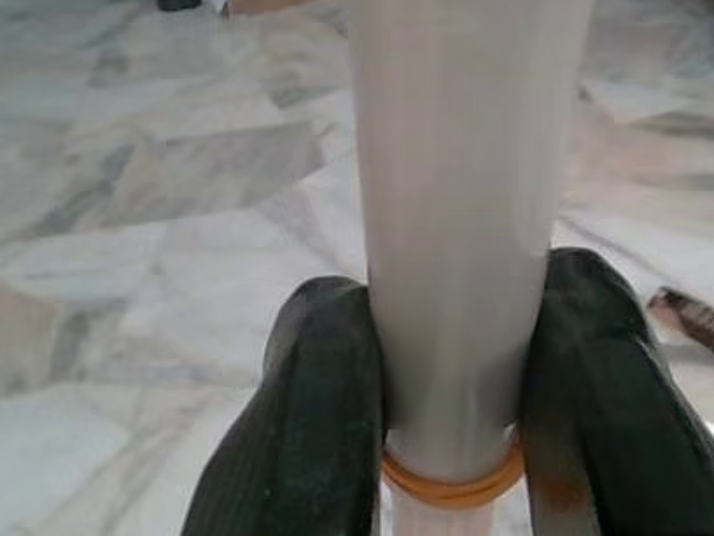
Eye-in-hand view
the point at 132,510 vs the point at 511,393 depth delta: 81.8 cm
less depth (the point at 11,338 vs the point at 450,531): the point at 450,531
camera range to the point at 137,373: 107.2 cm
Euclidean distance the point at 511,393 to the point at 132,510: 91.9 cm
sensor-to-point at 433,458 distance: 9.5 cm
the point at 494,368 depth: 8.2 cm
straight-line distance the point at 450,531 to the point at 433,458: 2.6 cm
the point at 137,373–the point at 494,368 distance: 105.7 cm
